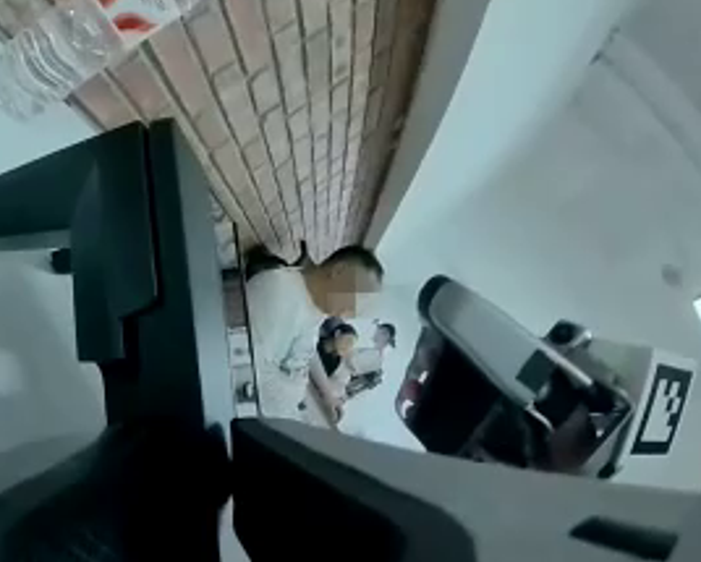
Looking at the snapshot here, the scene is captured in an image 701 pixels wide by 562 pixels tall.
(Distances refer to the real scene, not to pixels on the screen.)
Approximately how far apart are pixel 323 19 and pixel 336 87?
0.725 feet

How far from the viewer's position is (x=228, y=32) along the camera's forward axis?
48.1cm

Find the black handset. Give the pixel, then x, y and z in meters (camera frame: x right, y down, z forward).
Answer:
(150, 322), at (-0.053, 0.013, 0.098)

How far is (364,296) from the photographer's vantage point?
54.70 inches

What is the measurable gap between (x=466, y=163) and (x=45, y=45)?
76.37 inches

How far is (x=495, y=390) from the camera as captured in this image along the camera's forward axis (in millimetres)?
221

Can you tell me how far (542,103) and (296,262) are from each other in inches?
58.90

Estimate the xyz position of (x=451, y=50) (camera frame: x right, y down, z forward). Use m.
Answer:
(0.244, -0.474, 0.810)

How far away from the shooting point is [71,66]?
0.208 meters

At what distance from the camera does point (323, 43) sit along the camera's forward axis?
0.656 m

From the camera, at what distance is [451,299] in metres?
0.214

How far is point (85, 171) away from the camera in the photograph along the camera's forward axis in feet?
0.315

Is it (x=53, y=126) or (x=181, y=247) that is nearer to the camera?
(x=181, y=247)

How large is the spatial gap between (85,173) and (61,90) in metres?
0.211

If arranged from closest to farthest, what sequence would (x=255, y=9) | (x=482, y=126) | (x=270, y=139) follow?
1. (x=255, y=9)
2. (x=270, y=139)
3. (x=482, y=126)

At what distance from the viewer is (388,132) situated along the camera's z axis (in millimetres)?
1255

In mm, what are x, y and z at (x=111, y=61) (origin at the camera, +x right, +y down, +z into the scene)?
(-168, -168, 230)

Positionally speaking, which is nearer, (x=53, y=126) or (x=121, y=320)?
(x=121, y=320)
